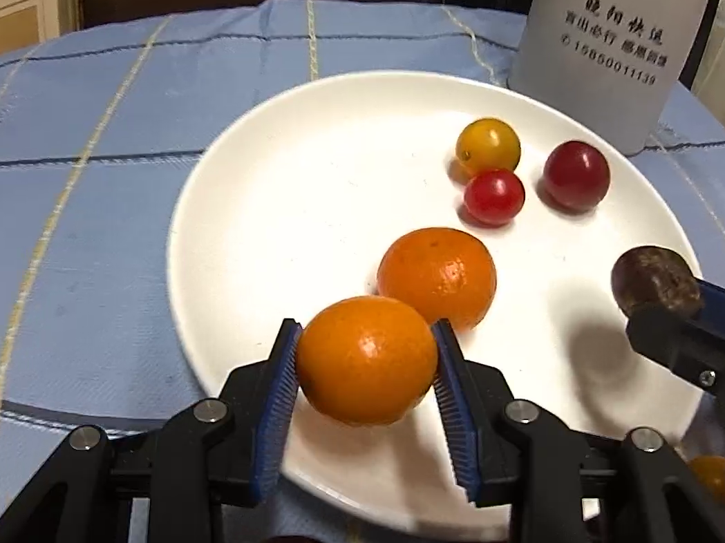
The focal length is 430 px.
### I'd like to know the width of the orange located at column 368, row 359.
Best guess: 1.4 in.

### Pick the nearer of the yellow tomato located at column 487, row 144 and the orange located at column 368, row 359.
That would be the orange.

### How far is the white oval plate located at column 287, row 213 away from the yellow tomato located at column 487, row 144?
I get 4.3 in.

